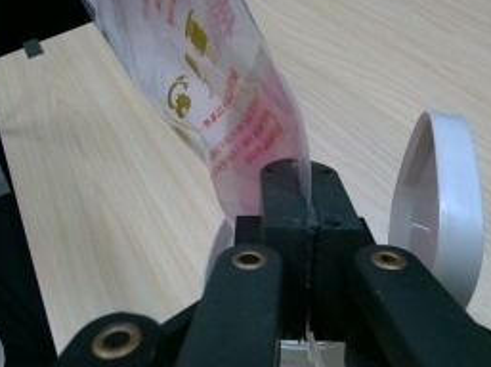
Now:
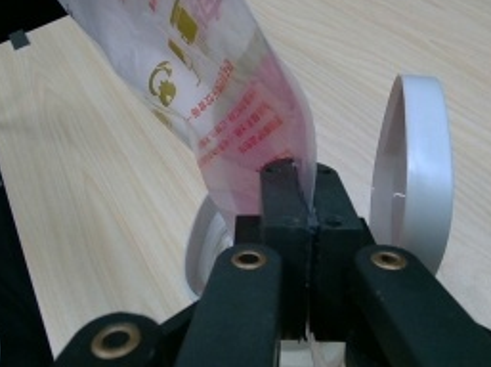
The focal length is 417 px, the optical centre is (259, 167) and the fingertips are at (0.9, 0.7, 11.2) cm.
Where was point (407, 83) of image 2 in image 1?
[436, 120]
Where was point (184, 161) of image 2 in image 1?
[196, 176]
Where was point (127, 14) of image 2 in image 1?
[150, 31]
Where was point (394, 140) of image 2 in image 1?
[415, 172]
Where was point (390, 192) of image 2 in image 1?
[409, 221]
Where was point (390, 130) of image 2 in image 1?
[412, 162]
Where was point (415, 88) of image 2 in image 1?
[444, 126]
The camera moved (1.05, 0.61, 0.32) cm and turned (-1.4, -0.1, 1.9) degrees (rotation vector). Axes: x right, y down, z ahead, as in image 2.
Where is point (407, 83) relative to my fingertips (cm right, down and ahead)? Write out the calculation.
Same point in image 1: (436, 120)
Lens distortion: small
With the camera's turn undone = (436, 120) rotated by (1.4, 0.1, -1.9) degrees = (436, 104)
Shift in x = 436 - 407 = 29 px
Pixels from centre = 436 - 259 = 177 px
Depth = (focal length * move right - pixels from centre * move ahead) / shift = (417 * 1.05 - 177 * 0.32) / 29 = (437.85 - 56.64) / 29 = 381.21 / 29 = 13.1 cm
Right of the camera = (x - centre x) * depth / focal length = (407 - 259) * 13.1 / 417 = 4.6 cm
Down from the camera = (y - centre y) * depth / focal length = (83 - 167) * 13.1 / 417 = -2.6 cm
From the fingertips = (right, down, depth) - fingertips = (4.6, -2.6, 13.1) - (0.9, 0.7, 11.2) = (3.7, -3.3, 1.9) cm
Between the fingers? no
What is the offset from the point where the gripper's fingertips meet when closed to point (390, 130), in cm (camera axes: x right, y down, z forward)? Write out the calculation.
Same point in image 1: (412, 162)
Lens distortion: small
With the camera's turn undone = (412, 162) rotated by (1.4, 0.1, -1.9) degrees = (413, 147)
Shift in x = 413 - 390 = 23 px
Pixels from centre = 413 - 259 = 154 px
Depth = (focal length * move right - pixels from centre * move ahead) / shift = (417 * 1.05 - 154 * 0.32) / 23 = (437.85 - 49.28) / 23 = 388.57 / 23 = 16.9 cm
Right of the camera = (x - centre x) * depth / focal length = (390 - 259) * 16.9 / 417 = 5.3 cm
Down from the camera = (y - centre y) * depth / focal length = (130 - 167) * 16.9 / 417 = -1.5 cm
From the fingertips = (right, down, depth) - fingertips = (5.3, -1.5, 16.9) - (0.9, 0.7, 11.2) = (4.4, -2.2, 5.7) cm
Between the fingers? no
